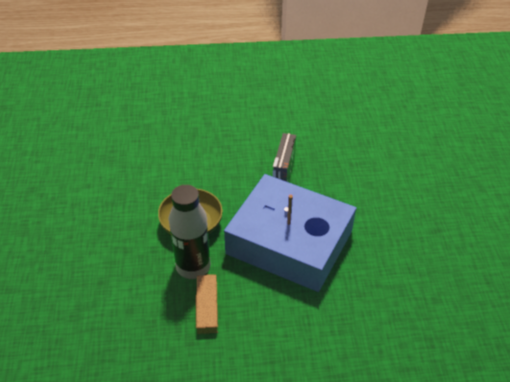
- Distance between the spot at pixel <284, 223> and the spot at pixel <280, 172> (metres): 0.104 metres
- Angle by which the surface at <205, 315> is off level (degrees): 0 degrees
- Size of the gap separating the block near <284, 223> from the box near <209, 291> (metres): 0.043 metres
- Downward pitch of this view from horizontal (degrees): 46 degrees
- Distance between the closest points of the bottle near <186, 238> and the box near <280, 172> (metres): 0.148 metres
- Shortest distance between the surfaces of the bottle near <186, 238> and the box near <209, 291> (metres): 0.006 metres
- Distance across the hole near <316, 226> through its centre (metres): 0.032 metres
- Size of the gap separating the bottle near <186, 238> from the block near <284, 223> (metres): 0.022 metres
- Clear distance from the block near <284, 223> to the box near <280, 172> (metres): 0.021 metres
